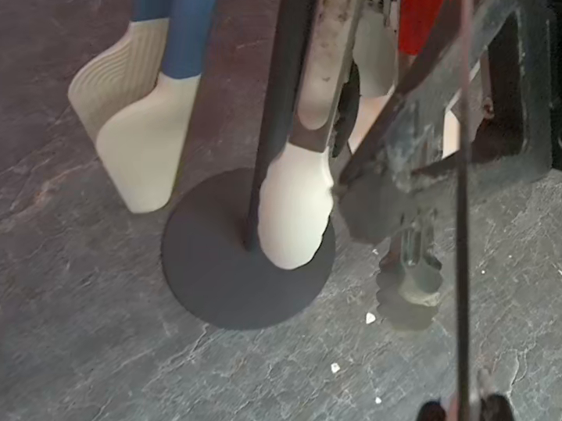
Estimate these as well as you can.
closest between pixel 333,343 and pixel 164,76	Pixel 164,76
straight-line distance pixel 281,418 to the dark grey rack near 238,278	109mm
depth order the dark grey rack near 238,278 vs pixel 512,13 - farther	The dark grey rack near 238,278
